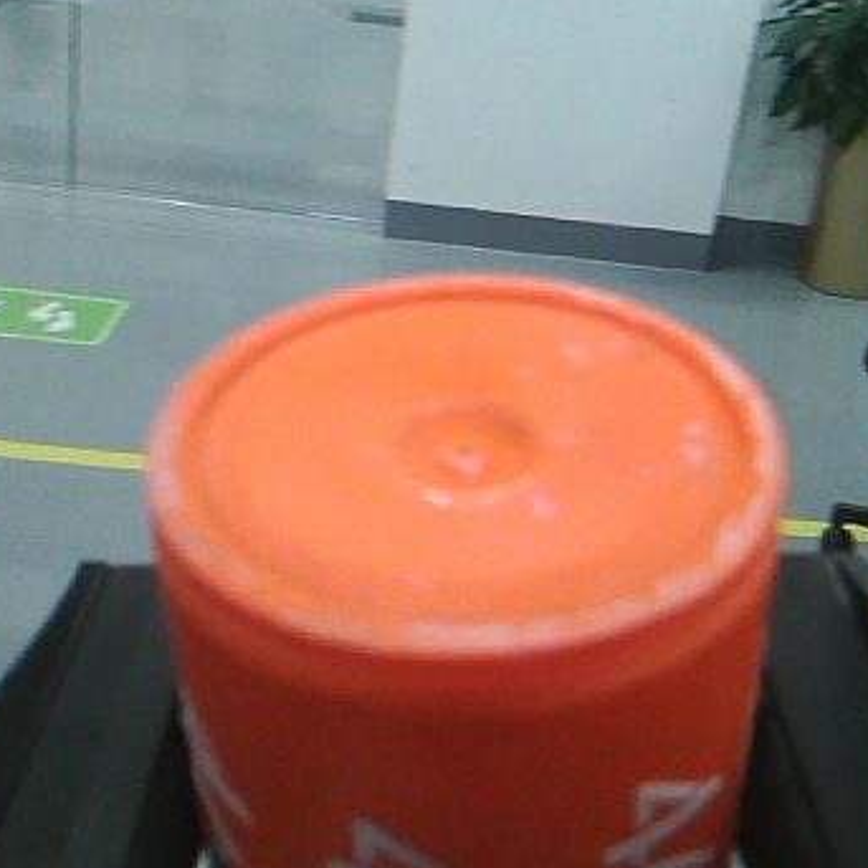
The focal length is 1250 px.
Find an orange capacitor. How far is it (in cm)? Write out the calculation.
Position in the image: (466, 469)
Edge pixels: (165, 612), (770, 612)
Size in the image = 770 - 165 = 605 px
Real size: about 4.0 cm
Distance = focal length * real size / size in the image = 1250 * 4.0 / 605 = 8.3 cm
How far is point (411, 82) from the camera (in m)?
3.456
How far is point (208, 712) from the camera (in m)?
0.083
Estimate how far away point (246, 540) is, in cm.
8.0
